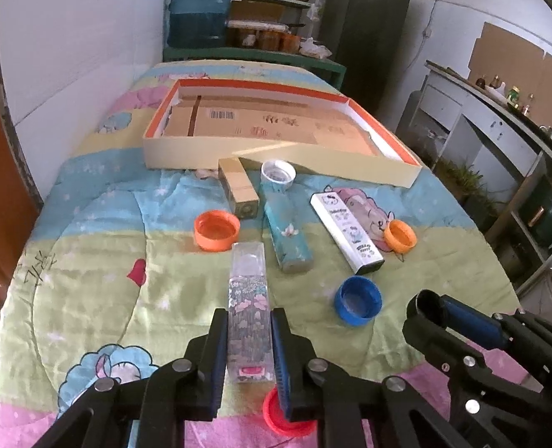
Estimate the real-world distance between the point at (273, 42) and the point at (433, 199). About 105.6 cm
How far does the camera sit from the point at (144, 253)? About 15.1 cm
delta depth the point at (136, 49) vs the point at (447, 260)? About 23.3 cm
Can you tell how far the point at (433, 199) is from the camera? About 29.1 cm
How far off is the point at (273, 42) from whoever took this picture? About 95.8 cm
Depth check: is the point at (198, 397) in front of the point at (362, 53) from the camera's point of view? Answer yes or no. Yes
